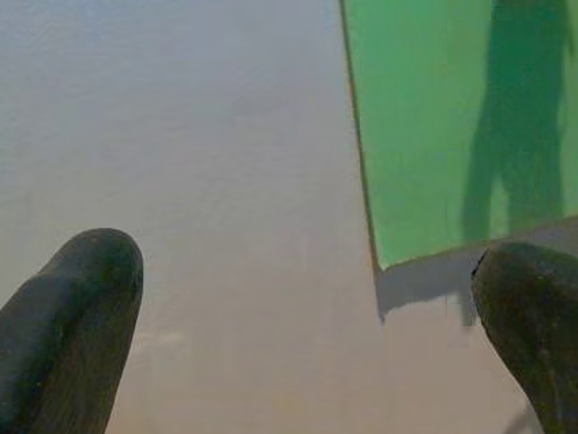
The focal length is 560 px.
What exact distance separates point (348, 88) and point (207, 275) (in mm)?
124

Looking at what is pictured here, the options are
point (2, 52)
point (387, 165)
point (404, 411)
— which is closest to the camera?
point (2, 52)

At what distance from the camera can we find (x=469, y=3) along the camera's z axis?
0.272m

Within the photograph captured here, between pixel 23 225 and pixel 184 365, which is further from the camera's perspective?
pixel 184 365

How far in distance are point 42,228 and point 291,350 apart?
0.526 ft

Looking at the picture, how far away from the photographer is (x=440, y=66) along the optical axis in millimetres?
283

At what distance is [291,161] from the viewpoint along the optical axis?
0.286 meters

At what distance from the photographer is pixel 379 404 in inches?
15.03

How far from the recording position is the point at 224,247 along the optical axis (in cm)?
29.8

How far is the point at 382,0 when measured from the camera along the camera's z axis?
263 mm

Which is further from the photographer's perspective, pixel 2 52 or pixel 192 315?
pixel 192 315

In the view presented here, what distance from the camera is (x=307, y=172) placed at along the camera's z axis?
0.951 ft

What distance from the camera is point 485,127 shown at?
303mm

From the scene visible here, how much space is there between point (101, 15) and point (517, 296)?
0.709 feet

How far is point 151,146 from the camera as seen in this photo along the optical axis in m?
0.269

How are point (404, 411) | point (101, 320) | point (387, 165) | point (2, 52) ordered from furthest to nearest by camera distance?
point (404, 411) → point (387, 165) → point (2, 52) → point (101, 320)

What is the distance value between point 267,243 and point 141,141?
8.7 centimetres

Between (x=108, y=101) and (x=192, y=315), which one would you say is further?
(x=192, y=315)

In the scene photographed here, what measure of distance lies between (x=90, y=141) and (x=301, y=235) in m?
0.119

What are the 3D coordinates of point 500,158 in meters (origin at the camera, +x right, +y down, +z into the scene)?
(0.118, -0.032, 0.312)

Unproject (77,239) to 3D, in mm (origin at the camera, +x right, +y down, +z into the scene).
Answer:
(-35, 4, 91)

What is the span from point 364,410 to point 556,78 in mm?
240

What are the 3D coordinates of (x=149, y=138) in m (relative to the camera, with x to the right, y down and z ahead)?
(-0.067, -0.038, 0.267)
